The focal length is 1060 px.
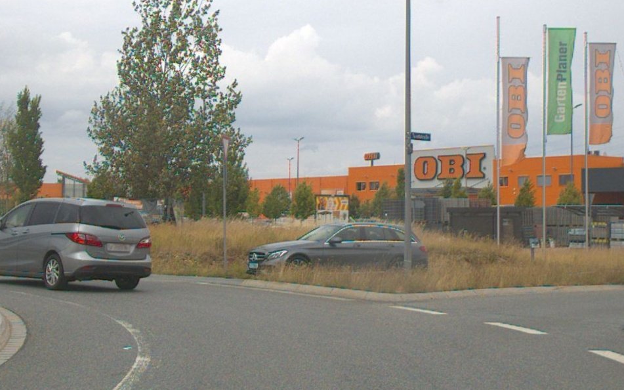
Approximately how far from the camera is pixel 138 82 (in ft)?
148

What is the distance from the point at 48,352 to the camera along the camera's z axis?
1055cm

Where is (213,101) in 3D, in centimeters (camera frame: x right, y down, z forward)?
(-422, -384, 4527)

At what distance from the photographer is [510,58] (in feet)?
145

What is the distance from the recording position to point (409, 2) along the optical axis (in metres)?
22.8

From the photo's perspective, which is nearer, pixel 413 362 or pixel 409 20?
pixel 413 362

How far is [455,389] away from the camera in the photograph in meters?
9.07

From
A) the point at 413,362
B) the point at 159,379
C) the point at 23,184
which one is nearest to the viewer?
the point at 159,379

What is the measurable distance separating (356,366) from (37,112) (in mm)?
42772

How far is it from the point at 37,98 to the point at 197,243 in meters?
20.9

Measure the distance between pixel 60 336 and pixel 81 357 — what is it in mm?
1951

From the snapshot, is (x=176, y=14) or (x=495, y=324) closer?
(x=495, y=324)

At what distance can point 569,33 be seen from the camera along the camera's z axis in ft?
151

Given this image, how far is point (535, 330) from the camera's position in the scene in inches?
538

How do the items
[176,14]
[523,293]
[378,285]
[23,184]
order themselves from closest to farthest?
[378,285] → [523,293] → [176,14] → [23,184]

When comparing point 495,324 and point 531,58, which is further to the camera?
point 531,58

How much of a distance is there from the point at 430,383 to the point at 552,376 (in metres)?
1.39

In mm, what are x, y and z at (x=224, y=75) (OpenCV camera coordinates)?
(-3766, -4915, 45343)

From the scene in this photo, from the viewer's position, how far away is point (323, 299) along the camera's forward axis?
19.0m

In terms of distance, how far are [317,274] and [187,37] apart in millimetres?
23205

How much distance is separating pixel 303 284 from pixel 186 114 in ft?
88.1

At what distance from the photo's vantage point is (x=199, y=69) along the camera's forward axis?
45.8 meters

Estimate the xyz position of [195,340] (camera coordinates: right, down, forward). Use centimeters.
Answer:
(-131, 155, 1187)
